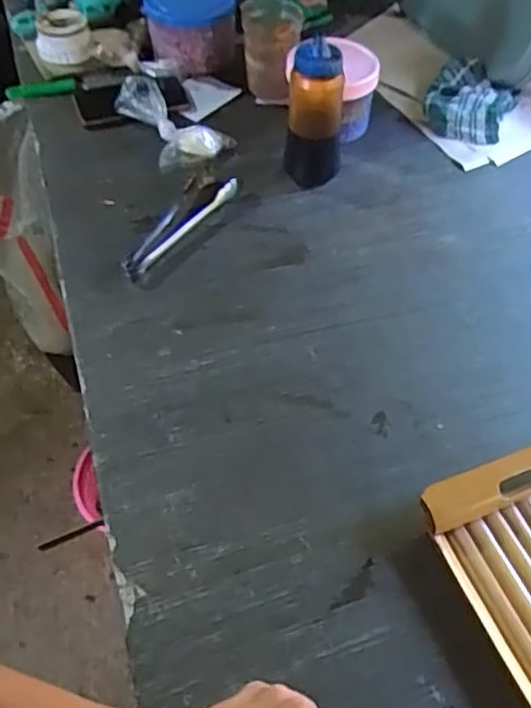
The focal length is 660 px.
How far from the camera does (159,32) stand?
3.512 feet

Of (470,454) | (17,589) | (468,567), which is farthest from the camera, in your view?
(17,589)

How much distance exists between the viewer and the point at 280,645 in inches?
21.70

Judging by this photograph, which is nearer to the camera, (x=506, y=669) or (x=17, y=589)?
(x=506, y=669)

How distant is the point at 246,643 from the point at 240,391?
256 mm

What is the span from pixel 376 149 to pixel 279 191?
0.562 ft

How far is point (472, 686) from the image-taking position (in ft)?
1.716

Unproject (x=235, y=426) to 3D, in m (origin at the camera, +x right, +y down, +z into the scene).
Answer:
(-0.031, 0.074, 0.687)

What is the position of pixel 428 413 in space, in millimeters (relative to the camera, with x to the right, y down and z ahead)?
(172, 62, 690)

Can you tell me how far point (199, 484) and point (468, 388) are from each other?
11.93 inches

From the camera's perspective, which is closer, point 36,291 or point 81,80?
point 81,80

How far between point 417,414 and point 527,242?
12.84 inches

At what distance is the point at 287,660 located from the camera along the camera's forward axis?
544 millimetres

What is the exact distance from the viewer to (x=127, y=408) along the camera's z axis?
2.298 feet

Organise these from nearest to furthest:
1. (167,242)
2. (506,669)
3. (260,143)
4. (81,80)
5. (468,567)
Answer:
(506,669) < (468,567) < (167,242) < (260,143) < (81,80)

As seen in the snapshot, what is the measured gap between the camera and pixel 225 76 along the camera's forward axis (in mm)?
1096

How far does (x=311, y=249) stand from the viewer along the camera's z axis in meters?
0.846

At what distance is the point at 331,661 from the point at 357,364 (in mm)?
308

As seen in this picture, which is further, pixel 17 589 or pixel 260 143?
pixel 17 589

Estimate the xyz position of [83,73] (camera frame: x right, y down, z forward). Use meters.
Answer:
(-0.290, -0.448, 1.086)

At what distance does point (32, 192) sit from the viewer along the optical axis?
5.201ft

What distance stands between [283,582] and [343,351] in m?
0.268

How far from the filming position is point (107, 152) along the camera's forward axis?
3.239ft
